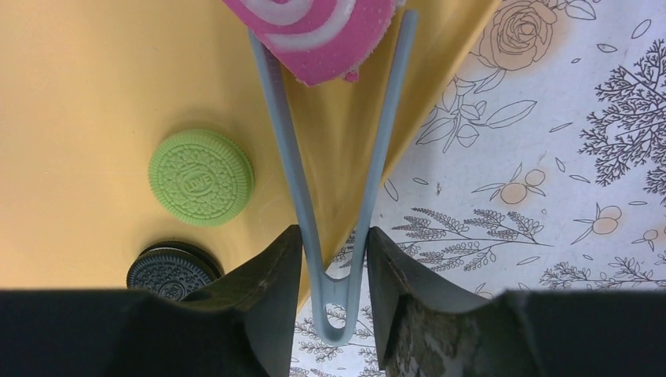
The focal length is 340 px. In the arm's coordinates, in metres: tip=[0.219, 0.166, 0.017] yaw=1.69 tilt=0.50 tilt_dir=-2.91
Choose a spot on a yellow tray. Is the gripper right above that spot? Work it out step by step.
Yellow tray: pixel (126, 71)
Where the gripper would land: (336, 222)
Offset right in the image ≈ -0.087 m
Offset up in the image ≈ 0.068 m
Image right, in the arm's axes = (cos(yaw), sin(yaw)) = (cos(1.69), sin(1.69)) = (-0.119, 0.993)
Image up, in the arm's axes = (-sin(yaw), cos(yaw)) = (-0.993, -0.119)
Move = offset right * image right + offset up * image up = -0.087 * (-0.119, 0.993) + 0.068 * (-0.993, -0.119) = (-0.057, -0.094) m
Goal = tip + move = (0.219, 0.166) + (-0.057, -0.094) = (0.162, 0.072) m
Distance to move = sqrt((-0.057)^2 + (-0.094)^2) = 0.110 m
Lined up (within 0.02 m)? 0.110 >= 0.02, so no
